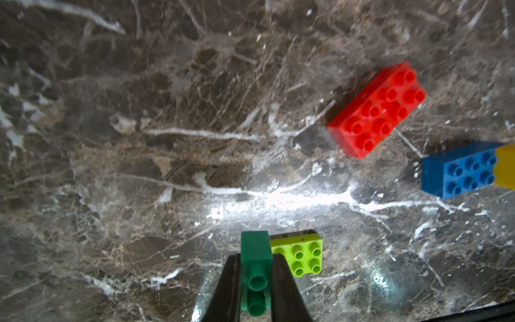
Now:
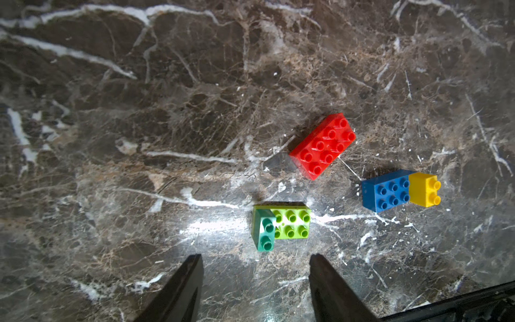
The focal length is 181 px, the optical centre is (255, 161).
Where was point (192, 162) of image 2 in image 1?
[204, 141]
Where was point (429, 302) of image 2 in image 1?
[496, 302]
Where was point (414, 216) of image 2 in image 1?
[489, 202]
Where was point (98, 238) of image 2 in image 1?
[105, 232]
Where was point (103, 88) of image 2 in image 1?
[86, 49]
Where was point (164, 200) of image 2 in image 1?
[174, 188]
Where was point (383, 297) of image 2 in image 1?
[437, 297]
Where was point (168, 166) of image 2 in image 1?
[175, 147]
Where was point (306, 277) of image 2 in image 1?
[344, 273]
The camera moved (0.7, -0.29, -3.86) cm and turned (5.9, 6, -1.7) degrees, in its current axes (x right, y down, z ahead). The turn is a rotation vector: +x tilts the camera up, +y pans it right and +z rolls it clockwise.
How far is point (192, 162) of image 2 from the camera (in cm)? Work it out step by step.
In image 1: (204, 141)
Lens distortion: small
With the camera's turn undone = (204, 141) rotated by (-5.9, -6, 1.7) degrees = (184, 158)
Shift in x = 184 - 192 = -8 px, too small to triangulate
Estimated depth ≈ 17.2 cm
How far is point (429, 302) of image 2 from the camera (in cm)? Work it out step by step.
In image 1: (496, 302)
Lens distortion: small, but non-square pixels can throw off triangulation
Estimated depth ≈ 28.2 cm
